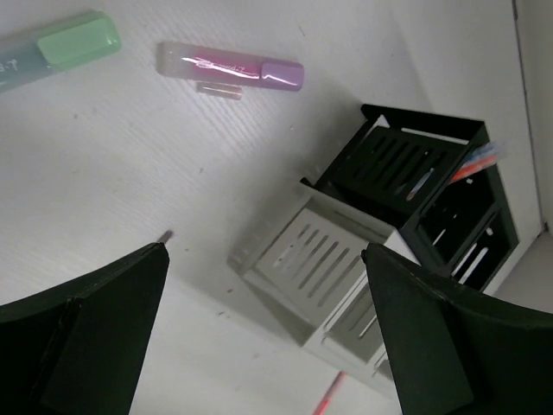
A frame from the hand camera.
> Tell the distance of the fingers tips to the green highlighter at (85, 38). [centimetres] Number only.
17.2
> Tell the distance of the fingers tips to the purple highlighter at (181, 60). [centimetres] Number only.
17.1
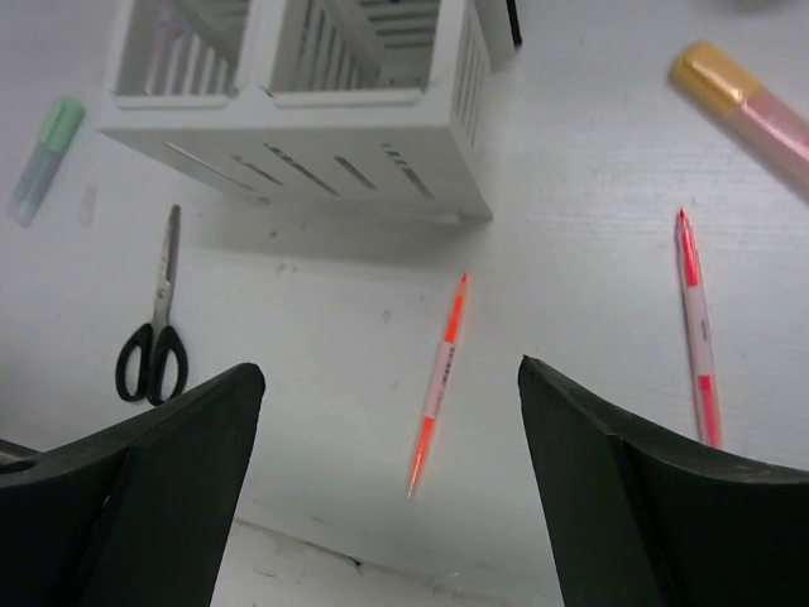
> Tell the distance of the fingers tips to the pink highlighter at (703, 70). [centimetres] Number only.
25.8
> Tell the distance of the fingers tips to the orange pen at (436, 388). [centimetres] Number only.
17.2
